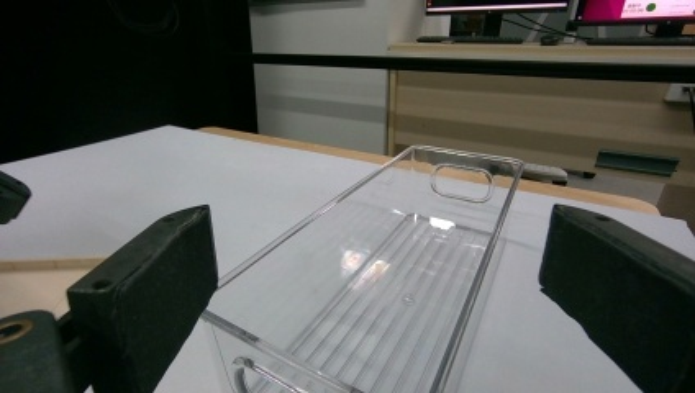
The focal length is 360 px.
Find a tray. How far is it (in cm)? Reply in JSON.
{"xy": [341, 315], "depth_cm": 23.1}
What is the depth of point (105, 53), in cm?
129.5
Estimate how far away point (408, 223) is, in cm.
34.1
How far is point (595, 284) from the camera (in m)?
0.08
